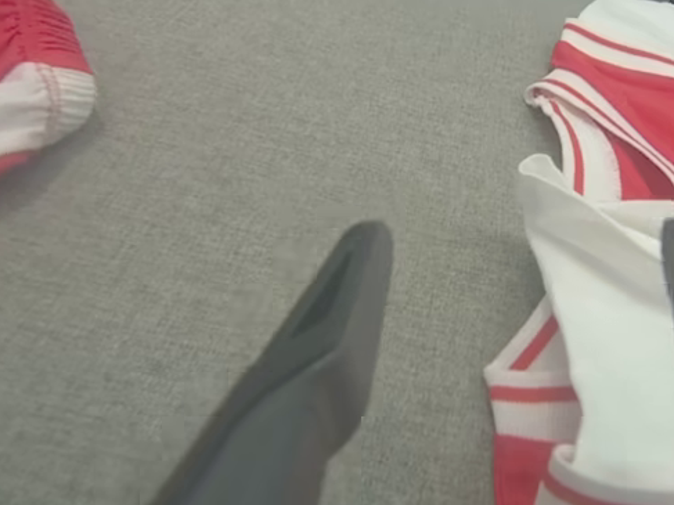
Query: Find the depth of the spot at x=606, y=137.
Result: 232mm
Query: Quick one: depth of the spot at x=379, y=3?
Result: 312mm
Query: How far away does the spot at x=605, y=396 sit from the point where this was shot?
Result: 140mm
